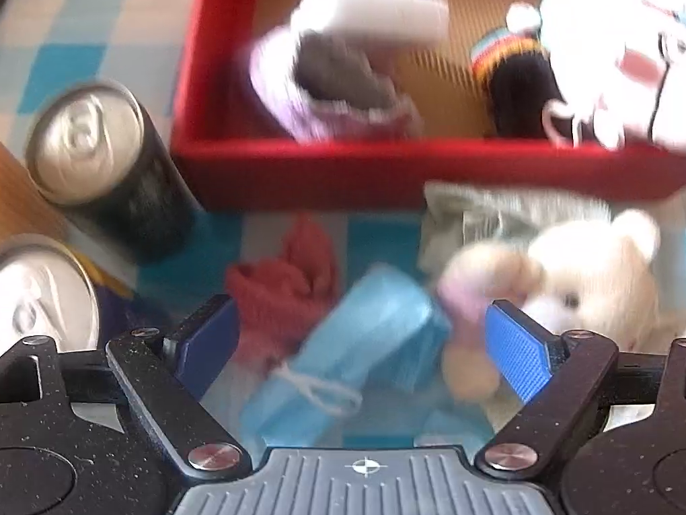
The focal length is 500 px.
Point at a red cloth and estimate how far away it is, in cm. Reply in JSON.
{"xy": [286, 283], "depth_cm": 20.4}
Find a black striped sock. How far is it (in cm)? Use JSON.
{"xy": [514, 73], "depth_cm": 24.5}
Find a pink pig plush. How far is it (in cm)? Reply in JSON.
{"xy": [648, 68], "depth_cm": 19.3}
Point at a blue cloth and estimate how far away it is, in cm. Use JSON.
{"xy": [359, 343], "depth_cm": 19.3}
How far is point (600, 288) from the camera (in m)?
0.194
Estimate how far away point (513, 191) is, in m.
0.233
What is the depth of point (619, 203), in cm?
27.7
